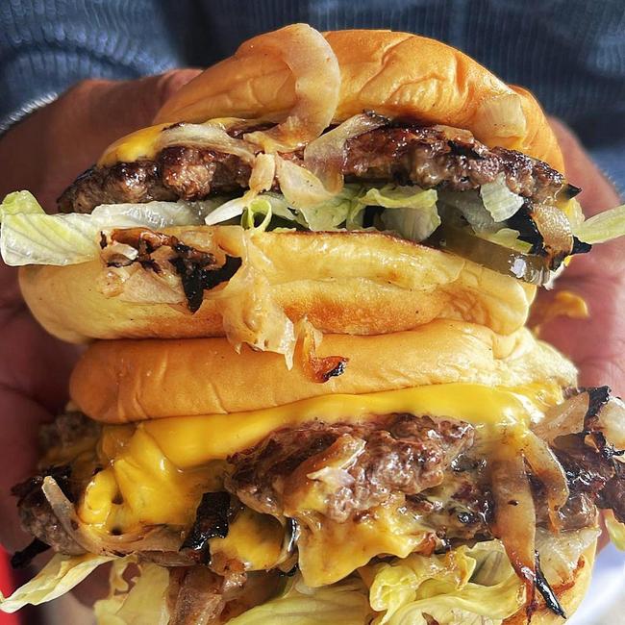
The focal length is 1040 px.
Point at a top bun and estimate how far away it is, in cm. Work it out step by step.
Position in the image: (374, 88)
Endpoints: (181, 88), (538, 106)
Apparent span = √((538 - 181)² + (106 - 88)²) = 357 px
True span ≈ 7.2 cm
Depth = focal length · true span / apparent span = 1040 · 7.2 / 357 = 21.0 cm
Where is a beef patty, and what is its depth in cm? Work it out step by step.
Position in the image: (359, 163)
Endpoints: (59, 198), (555, 171)
Apparent span = √((555 - 59)² + (198 - 171)²) = 497 px
True span ≈ 9.8 cm
Depth = focal length · true span / apparent span = 1040 · 9.8 / 497 = 20.5 cm
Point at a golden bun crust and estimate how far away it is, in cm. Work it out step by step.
Position in the image: (296, 284)
Endpoints: (27, 299), (535, 287)
Apparent span = √((535 - 27)² + (299 - 287)²) = 508 px
True span ≈ 10.5 cm
Depth = focal length · true span / apparent span = 1040 · 10.5 / 508 = 21.5 cm
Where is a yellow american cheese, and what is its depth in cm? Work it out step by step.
Position in the image: (201, 452)
Endpoints: (82, 502), (559, 402)
Apparent span = √((559 - 82)² + (502 - 402)²) = 487 px
True span ≈ 9.8 cm
Depth = focal length · true span / apparent span = 1040 · 9.8 / 487 = 20.9 cm
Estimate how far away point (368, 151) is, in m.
0.206
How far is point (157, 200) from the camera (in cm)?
21.0
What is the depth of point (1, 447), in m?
0.284
